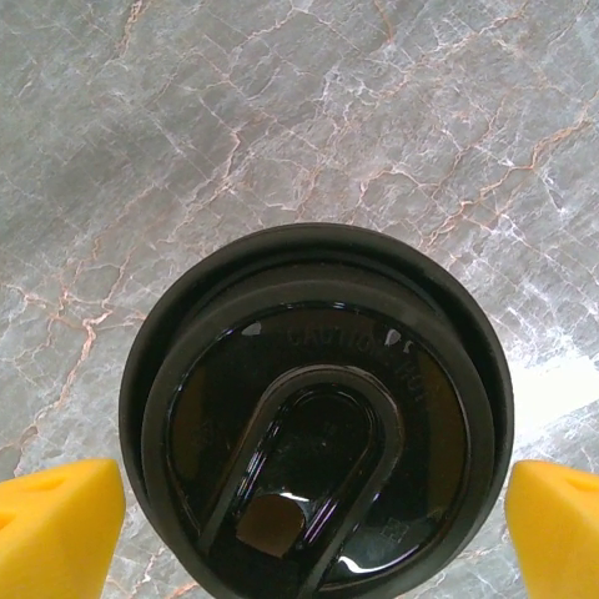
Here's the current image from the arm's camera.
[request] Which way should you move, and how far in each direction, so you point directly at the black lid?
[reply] Jog 0.1 centimeters right and 1.1 centimeters up.
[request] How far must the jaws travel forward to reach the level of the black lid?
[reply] Approx. 1.1 centimeters.
